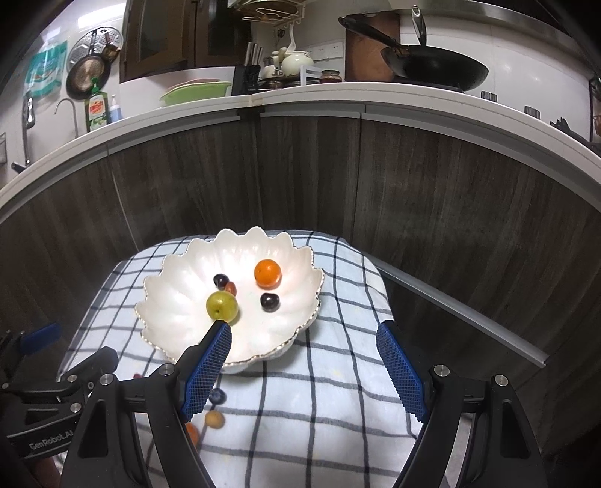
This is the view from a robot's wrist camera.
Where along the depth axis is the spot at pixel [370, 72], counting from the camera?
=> 72.3 cm
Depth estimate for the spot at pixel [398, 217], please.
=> 43.8 cm
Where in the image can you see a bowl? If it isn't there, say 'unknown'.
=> [169, 312]
